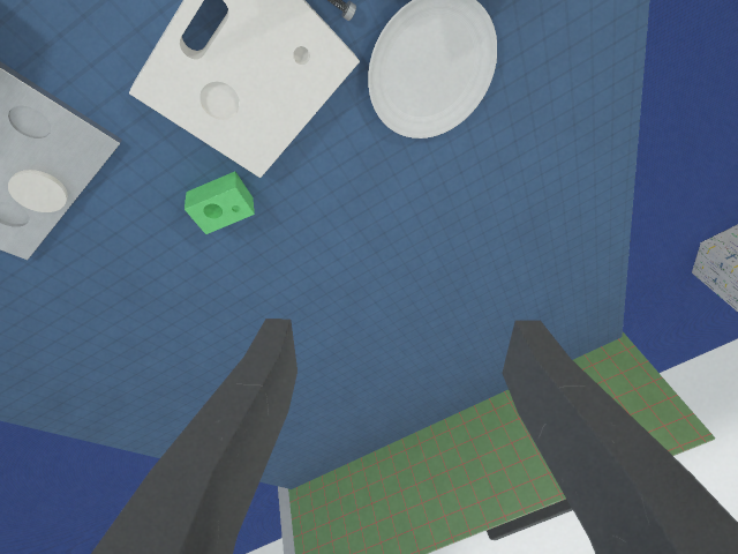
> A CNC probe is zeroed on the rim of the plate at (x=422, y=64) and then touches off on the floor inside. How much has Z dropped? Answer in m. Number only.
0.011
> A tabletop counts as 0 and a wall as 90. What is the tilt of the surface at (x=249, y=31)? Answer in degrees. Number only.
0
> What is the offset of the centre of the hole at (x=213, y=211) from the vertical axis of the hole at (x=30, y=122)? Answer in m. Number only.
0.176
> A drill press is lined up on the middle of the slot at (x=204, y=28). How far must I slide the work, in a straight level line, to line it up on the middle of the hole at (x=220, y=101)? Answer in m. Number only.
0.062
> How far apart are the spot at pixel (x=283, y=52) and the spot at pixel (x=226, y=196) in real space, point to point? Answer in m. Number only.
0.166
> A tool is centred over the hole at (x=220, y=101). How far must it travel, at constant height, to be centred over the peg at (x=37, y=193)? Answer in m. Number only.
0.222
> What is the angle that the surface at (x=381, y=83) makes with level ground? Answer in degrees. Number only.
20
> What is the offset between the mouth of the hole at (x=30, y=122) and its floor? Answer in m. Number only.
0.004
